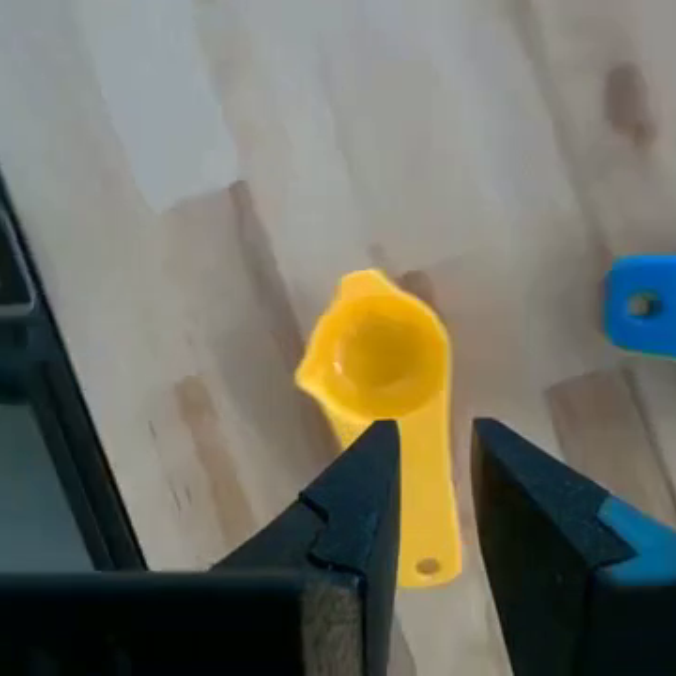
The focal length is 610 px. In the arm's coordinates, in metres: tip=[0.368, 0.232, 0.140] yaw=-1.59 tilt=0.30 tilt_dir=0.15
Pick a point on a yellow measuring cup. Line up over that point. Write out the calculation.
Yellow measuring cup: pixel (376, 361)
Where the gripper would land: (426, 365)
Offset right in the image: about -0.019 m
Offset up in the image: about 0.001 m
Image right, in the arm's axes = (cos(yaw), sin(yaw)) = (cos(-1.59), sin(-1.59)) = (-0.019, -1.000)
Image up, in the arm's axes = (-sin(yaw), cos(yaw)) = (1.000, -0.019)
Move = offset right * image right + offset up * image up = -0.019 * (-0.019, -1.000) + 0.001 * (1.000, -0.019) = (0.001, 0.019) m
New position = tip + move = (0.368, 0.232) + (0.001, 0.019) = (0.369, 0.251) m
Distance to move = sqrt(0.001^2 + 0.019^2) = 0.019 m
Already lined up (within 0.02 m)? 0.019 < 0.02, so yes
